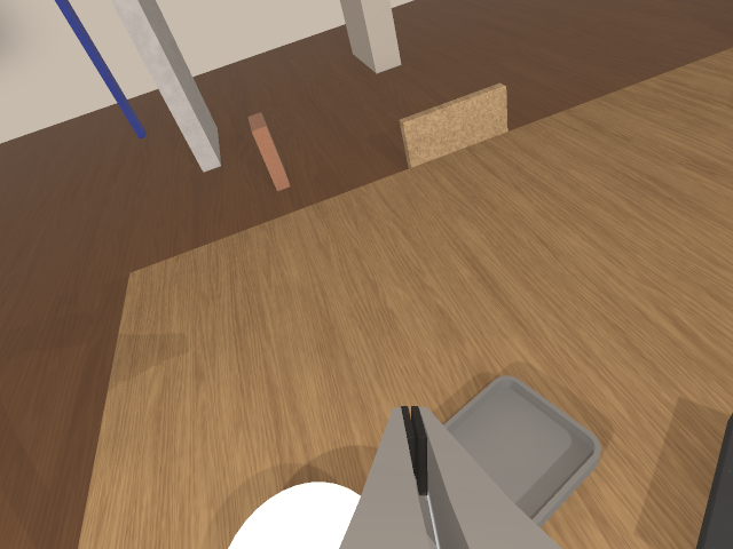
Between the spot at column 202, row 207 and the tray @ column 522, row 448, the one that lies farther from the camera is the spot at column 202, row 207.
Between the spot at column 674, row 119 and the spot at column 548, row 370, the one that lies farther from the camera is the spot at column 674, row 119.
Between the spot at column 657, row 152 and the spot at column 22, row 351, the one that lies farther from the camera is the spot at column 22, row 351.
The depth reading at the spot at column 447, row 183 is 65.9cm.
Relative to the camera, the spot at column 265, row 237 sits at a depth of 66.8cm.
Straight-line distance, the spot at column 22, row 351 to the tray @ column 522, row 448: 194.8cm.
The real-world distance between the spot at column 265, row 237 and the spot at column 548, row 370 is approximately 43.4cm.
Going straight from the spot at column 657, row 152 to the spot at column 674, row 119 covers 9.4cm.
